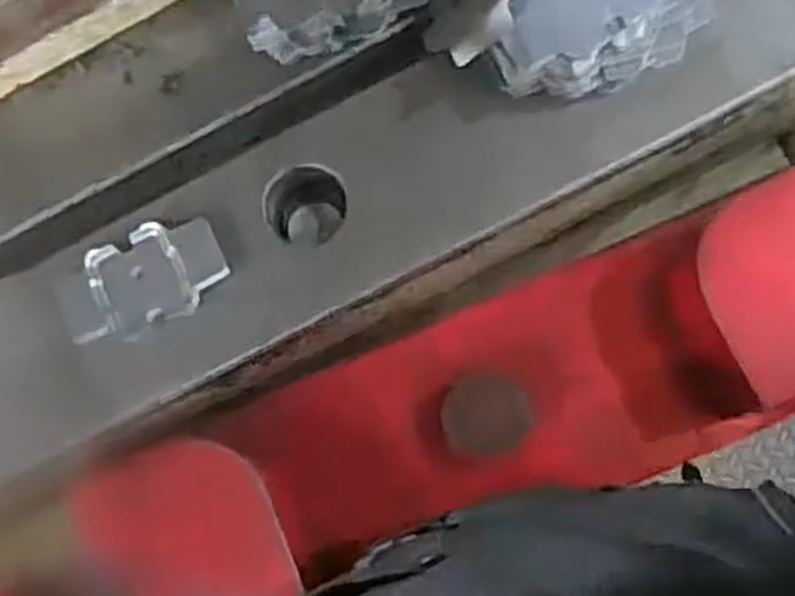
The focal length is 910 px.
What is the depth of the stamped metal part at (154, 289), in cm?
54.7
